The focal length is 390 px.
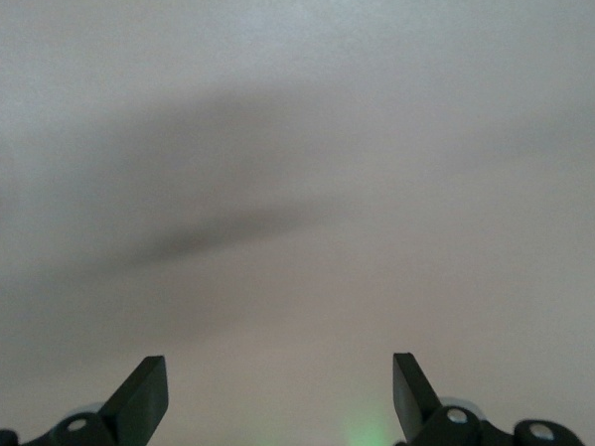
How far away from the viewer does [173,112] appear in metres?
0.361

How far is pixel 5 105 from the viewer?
351mm

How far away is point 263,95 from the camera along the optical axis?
35.8 cm

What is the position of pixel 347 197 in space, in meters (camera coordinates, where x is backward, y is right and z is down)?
(-0.405, 0.052, -0.027)

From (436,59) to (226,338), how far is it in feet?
1.259

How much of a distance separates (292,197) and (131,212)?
16.7 centimetres

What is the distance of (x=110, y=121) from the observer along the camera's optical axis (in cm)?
36.1

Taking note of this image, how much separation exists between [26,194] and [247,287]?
244mm

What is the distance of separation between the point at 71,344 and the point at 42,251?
0.410 feet

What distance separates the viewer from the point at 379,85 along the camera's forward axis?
0.361 m

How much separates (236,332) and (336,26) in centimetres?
35.2

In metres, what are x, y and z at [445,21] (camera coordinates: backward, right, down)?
(-0.340, 0.134, -0.183)

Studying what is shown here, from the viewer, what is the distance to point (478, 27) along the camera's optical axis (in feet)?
1.127

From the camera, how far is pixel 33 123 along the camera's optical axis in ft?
1.175

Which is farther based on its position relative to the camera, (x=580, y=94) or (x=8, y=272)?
(x=8, y=272)

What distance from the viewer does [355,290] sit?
454 millimetres

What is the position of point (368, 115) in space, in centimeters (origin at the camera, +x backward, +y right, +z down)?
(-37.1, 6.9, -10.5)

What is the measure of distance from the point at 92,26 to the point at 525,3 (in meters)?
0.383

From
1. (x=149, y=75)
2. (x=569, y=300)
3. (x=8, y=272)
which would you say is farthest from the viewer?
(x=569, y=300)

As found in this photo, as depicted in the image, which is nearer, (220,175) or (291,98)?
(291,98)

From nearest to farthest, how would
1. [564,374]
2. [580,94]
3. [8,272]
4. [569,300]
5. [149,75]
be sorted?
[149,75], [580,94], [8,272], [569,300], [564,374]

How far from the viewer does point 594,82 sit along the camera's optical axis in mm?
369

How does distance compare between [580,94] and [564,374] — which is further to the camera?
[564,374]
